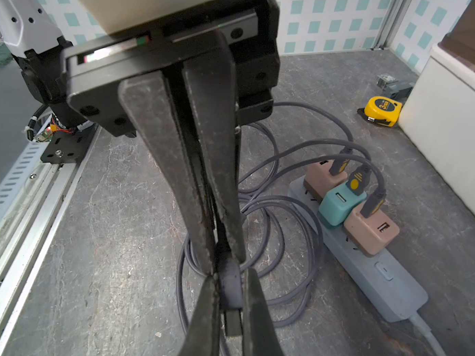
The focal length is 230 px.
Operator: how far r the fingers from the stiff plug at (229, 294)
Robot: About 8 millimetres straight-line.
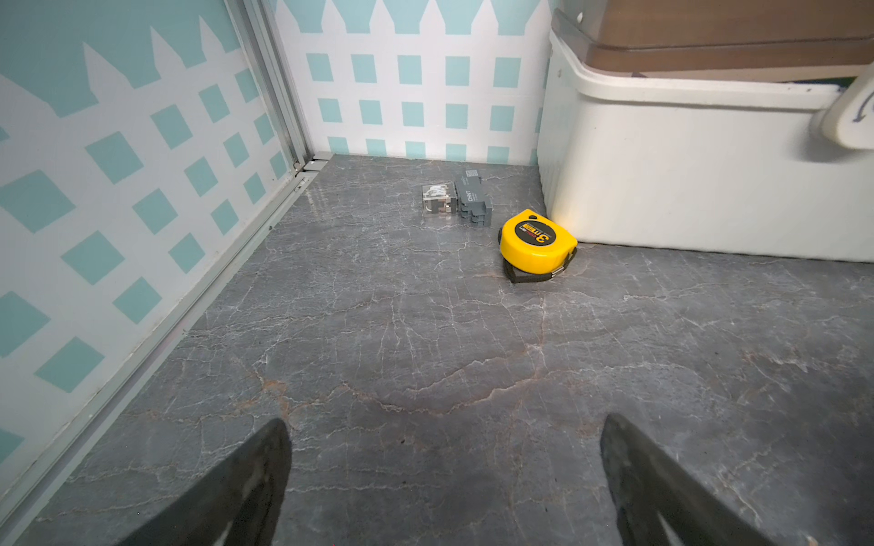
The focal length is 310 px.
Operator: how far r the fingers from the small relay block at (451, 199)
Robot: About 244 millimetres straight-line.
